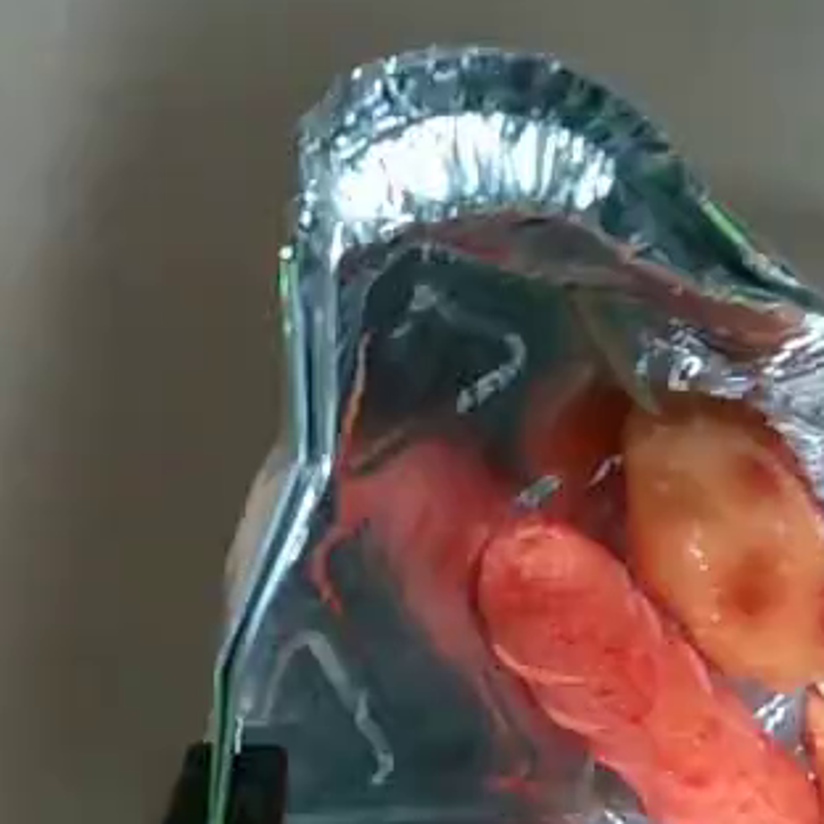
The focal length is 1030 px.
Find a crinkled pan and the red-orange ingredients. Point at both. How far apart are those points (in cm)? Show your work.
Crinkled pan: at (487, 191), depth ≈ 14.8 cm
Red-orange ingredients: at (643, 653), depth ≈ 16.3 cm
Difference across the image ≈ 7.5 cm
Depth difference = 16.3 − 14.8 = 1.5 cm
Total distance = √(difference across the image² + depth difference²) = √(7.5² + 1.5²) = 7.6 cm
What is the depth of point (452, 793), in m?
0.176
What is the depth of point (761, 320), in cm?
16.0
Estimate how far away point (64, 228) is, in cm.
21.4
